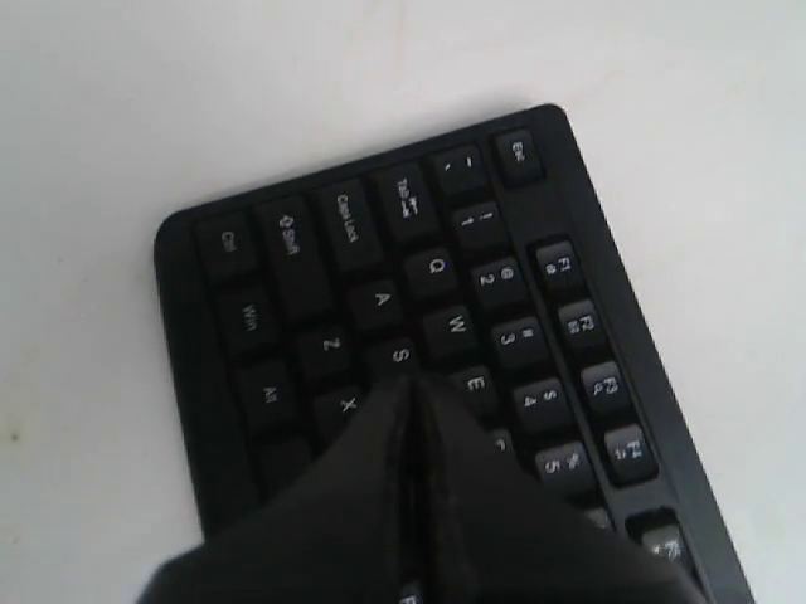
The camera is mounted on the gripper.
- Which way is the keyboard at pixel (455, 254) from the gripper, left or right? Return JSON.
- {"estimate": "right"}
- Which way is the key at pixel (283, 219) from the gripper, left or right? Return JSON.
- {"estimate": "left"}
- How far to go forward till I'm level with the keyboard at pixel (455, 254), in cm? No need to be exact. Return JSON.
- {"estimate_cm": 8}
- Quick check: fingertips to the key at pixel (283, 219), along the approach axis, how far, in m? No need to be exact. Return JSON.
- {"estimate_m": 0.09}
